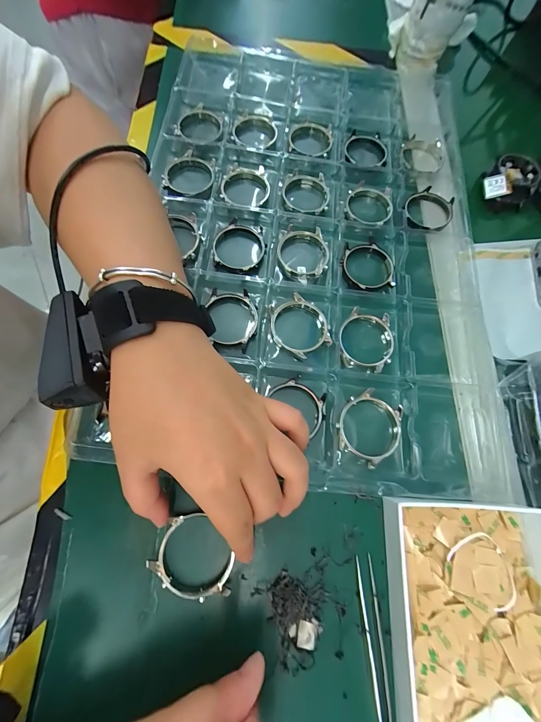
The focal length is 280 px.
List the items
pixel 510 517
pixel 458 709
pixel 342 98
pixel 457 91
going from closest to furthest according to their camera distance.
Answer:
pixel 458 709 < pixel 510 517 < pixel 342 98 < pixel 457 91

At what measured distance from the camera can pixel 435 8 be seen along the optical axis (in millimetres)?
301

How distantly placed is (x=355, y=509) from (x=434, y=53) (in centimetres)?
50.2

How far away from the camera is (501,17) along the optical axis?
429mm

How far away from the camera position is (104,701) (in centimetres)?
16.0

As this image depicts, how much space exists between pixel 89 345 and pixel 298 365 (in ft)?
0.464

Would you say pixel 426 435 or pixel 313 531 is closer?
pixel 313 531

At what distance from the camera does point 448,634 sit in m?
0.171

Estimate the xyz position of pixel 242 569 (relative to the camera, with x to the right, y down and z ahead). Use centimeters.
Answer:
(-1.8, 13.7, 18.5)

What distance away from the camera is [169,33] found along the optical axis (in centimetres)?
33.6

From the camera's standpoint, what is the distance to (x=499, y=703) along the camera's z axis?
0.164 metres

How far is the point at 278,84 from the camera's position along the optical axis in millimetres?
330

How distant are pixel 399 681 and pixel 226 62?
1.873 ft

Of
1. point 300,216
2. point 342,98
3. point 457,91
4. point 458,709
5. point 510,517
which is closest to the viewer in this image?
point 458,709

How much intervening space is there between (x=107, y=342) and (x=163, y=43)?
0.423 metres

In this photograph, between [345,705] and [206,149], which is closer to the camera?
[345,705]

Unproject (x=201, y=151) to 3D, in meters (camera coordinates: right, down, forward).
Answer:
(-0.069, -0.208, 0.279)

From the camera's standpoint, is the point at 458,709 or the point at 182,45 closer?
the point at 458,709

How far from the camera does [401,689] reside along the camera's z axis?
0.166m

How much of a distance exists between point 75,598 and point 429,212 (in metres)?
0.427

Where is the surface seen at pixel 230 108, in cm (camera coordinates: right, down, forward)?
(-4.4, -27.3, 30.3)

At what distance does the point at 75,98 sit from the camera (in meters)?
0.189

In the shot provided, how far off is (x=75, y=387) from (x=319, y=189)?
27.7 centimetres
